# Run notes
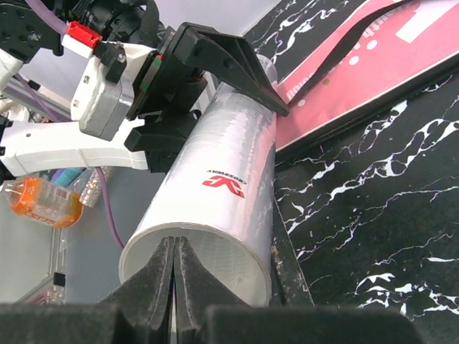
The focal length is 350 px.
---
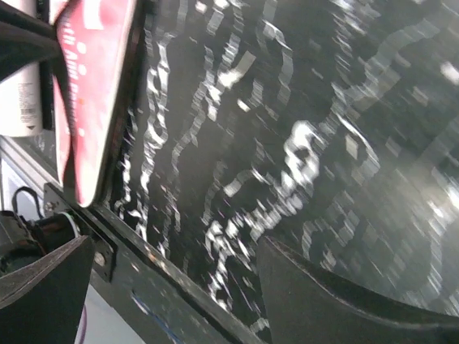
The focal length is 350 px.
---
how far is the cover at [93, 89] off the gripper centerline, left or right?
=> Left by 97 mm
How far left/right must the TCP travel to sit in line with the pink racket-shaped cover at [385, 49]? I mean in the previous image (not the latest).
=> Right by 240 mm
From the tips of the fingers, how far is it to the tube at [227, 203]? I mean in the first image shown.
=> 29 mm
